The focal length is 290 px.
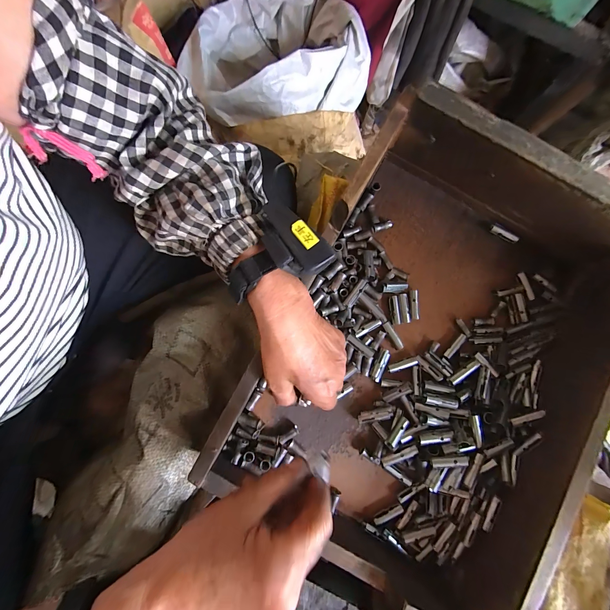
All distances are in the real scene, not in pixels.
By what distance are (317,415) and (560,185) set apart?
1.164 feet

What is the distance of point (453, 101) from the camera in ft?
0.927

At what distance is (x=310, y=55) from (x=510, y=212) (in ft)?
1.389

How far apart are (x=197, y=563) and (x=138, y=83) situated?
0.327 m

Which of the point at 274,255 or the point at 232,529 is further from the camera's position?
the point at 274,255

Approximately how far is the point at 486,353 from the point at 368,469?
0.204 metres

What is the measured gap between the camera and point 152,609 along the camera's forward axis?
0.169 meters

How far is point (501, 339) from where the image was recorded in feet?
1.173

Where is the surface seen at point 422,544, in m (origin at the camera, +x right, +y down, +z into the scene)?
(0.134, 0.272, 0.325)

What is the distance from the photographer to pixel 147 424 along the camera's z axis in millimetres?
328

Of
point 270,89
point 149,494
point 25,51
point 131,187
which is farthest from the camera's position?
point 270,89

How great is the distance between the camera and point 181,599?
0.556 ft

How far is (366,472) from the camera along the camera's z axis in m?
0.345

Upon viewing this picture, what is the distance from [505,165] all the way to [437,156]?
0.232 ft

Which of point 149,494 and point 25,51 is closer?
point 25,51

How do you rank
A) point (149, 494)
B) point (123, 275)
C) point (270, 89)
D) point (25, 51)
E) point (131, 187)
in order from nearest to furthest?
point (25, 51) → point (131, 187) → point (149, 494) → point (123, 275) → point (270, 89)

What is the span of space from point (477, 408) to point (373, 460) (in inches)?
5.33

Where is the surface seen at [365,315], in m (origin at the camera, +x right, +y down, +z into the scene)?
(0.075, 0.012, 0.354)

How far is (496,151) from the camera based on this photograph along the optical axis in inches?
11.30

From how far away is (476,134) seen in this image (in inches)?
11.14

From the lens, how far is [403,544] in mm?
319

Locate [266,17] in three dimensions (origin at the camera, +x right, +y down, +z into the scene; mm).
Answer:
(-85, -635, 632)
